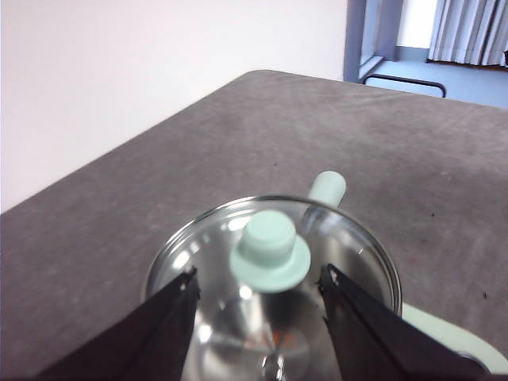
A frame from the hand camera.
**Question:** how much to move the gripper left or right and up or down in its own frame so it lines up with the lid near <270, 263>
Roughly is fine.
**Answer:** Right 1 cm and down 4 cm

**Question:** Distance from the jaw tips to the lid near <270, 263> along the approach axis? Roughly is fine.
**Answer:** Roughly 7 cm

